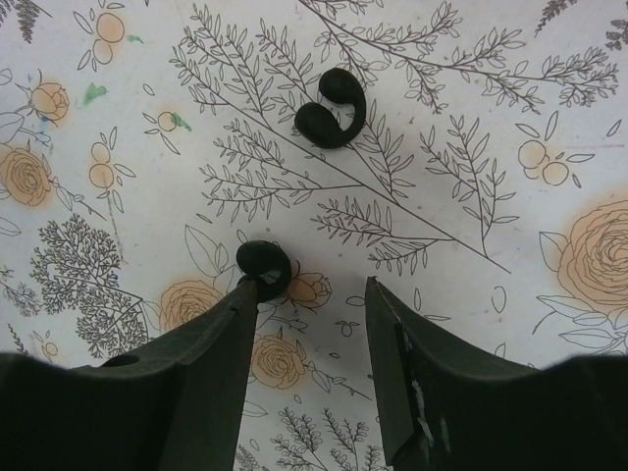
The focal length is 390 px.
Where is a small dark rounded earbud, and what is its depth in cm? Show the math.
Position in the image: (315, 122)
Opposite edges: (314, 142), (356, 80)
Size in the image = √((356 − 314)² + (142 − 80)²) = 75 px
Real size ≈ 2.6 cm
Distance from the camera = focal length × real size / size in the image = 390 × 2.6 / 75 = 13.5 cm
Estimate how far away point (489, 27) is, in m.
0.127
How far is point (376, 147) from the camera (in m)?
0.144
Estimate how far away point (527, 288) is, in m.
0.144
